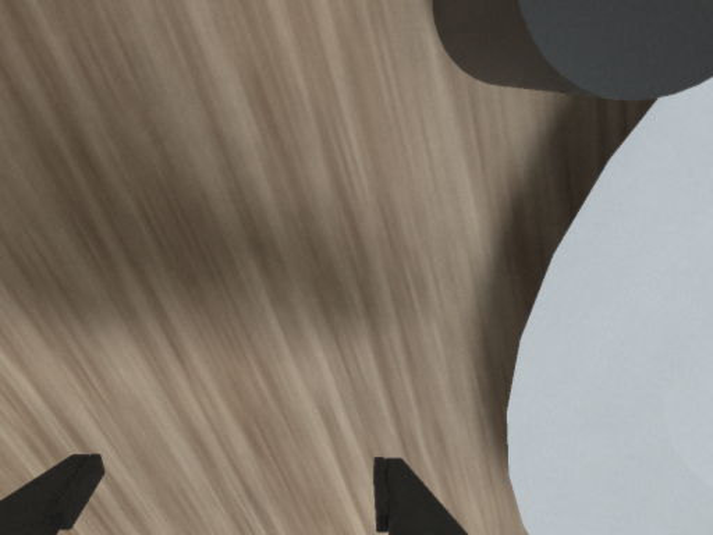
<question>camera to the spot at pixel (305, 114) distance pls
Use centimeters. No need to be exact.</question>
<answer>It's 11 centimeters away.</answer>
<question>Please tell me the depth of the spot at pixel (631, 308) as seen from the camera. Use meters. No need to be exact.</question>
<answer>The spot at pixel (631, 308) sits about 0.13 meters away.</answer>
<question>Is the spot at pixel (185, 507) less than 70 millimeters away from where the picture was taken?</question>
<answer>no</answer>
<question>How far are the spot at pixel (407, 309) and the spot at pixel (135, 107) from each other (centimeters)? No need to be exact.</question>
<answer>That's roughly 9 centimeters.</answer>
